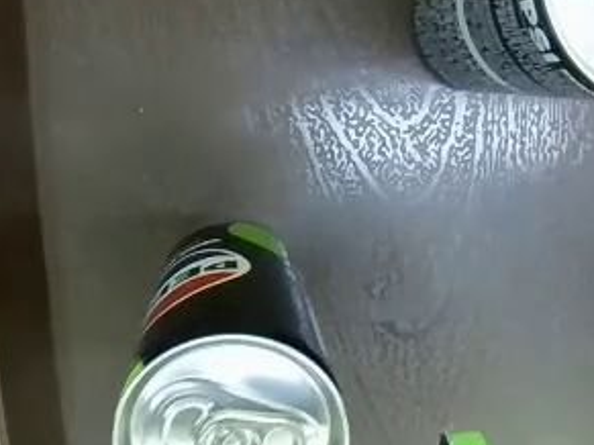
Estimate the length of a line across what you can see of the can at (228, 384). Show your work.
Real size ≈ 4.7 cm
Edge pixels: (115, 422), (323, 353)
Apparent size = √((323 − 115)² + (422 − 353)²) = 219 px
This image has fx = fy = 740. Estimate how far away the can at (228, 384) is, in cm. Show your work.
Distance from the camera = focal length × real size / apparent size = 740 × 4.7 / 219 = 15.9 cm
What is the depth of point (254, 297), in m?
0.179
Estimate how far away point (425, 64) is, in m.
0.245
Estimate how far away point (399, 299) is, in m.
0.269
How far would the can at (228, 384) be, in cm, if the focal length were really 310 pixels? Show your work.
Distance from the camera = focal length × real size / apparent size = 310 × 4.7 / 219 = 6.7 cm
